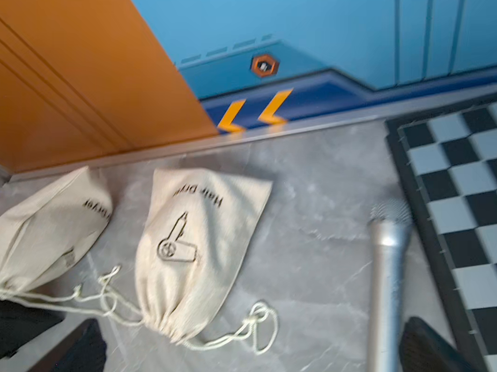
How far is the silver metal microphone at 390,217 displaced sideways from the gripper fingers?
(A) left 0.157 metres
(B) right 0.157 metres
-> B
What's the approach-axis offset to the silver metal microphone at 390,217 from the fingertips?
(A) 0.116 metres
(B) 0.231 metres
-> B
